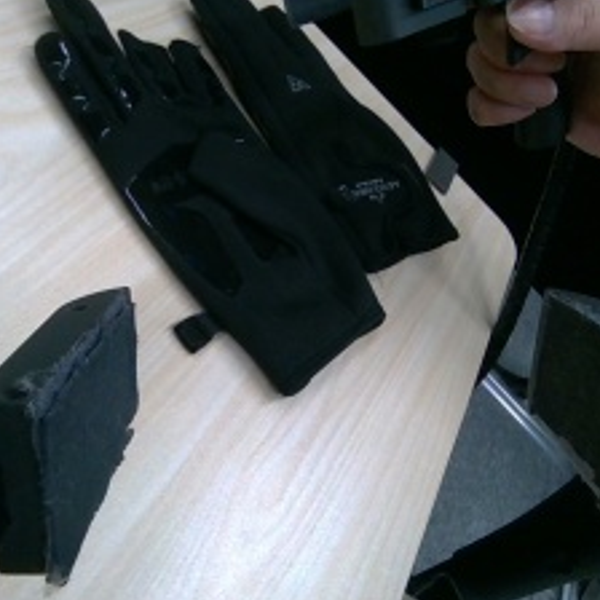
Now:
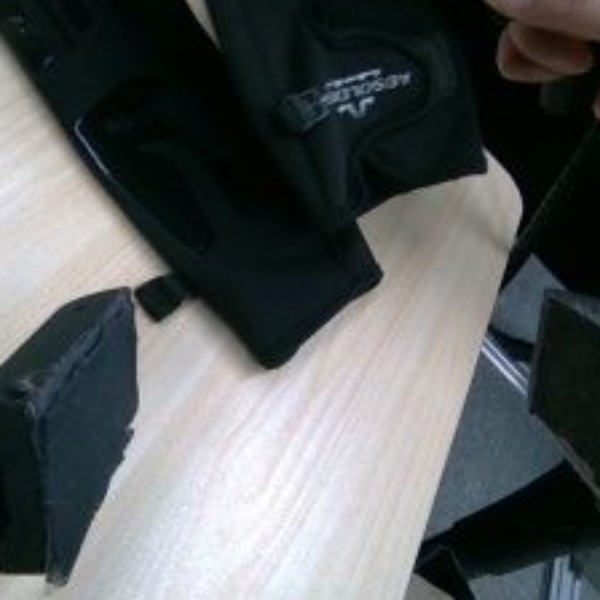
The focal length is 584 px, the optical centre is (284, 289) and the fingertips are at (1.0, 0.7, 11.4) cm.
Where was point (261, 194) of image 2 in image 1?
[280, 244]
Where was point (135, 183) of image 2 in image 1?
[174, 235]
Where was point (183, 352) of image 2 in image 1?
[213, 379]
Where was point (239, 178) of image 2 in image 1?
[262, 230]
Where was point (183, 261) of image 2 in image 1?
[214, 302]
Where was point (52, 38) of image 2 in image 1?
[108, 113]
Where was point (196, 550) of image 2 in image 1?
[224, 548]
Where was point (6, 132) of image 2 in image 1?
[70, 192]
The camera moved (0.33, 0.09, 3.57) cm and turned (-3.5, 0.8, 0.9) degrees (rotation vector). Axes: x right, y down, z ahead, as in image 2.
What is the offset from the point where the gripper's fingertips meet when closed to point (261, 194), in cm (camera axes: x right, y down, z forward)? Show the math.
In image 1: (280, 244)
Lens distortion: small
Corrected for the turn = (280, 244) rotated by (3.5, -0.8, -0.9) degrees = (271, 208)
Parallax in y = 208 − 194 = 14 px
Pixels from centre = 208 − 289 = -81 px
Depth = (focal length × move down − pixels from centre × move ahead) ÷ parallax = (584 × 0.09 − (-81) × 3.57) ÷ 14 = (52.56 − (-289.17)) ÷ 14 = 341.73 ÷ 14 = 24.4 cm
Right of the camera = (x − centre x) × depth ÷ focal length = (261 − 284) × 24.4 ÷ 584 = -1.0 cm
Down from the camera = (y − centre y) × depth ÷ focal length = (194 − 289) × 24.4 ÷ 584 = -4.0 cm
Offset = (right, down, depth) − fingertips = (-1.0, -4.0, 24.4) − (1.0, 0.7, 11.4) = (-2.0, -4.7, 13.0) cm
Between the fingers? no
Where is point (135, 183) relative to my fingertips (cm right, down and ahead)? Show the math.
In image 1: (174, 235)
Lens distortion: small
Corrected for the turn = (174, 235) rotated by (3.5, -0.8, -0.9) degrees = (164, 200)
Parallax in x = 164 − 135 = 29 px
Pixels from centre = 164 − 284 = -120 px
Depth = (focal length × move right − pixels from centre × move ahead) ÷ parallax = (584 × 0.33 − (-120) × 3.57) ÷ 29 = (192.72 − (-428.4)) ÷ 29 = 621.12 ÷ 29 = 21.4 cm
Right of the camera = (x − centre x) × depth ÷ focal length = (135 − 284) × 21.4 ÷ 584 = -5.5 cm
Down from the camera = (y − centre y) × depth ÷ focal length = (183 − 289) × 21.4 ÷ 584 = -3.9 cm
Offset = (right, down, depth) − fingertips = (-5.5, -3.9, 21.4) − (1.0, 0.7, 11.4) = (-6.5, -4.6, 10.0) cm
Between the fingers? no
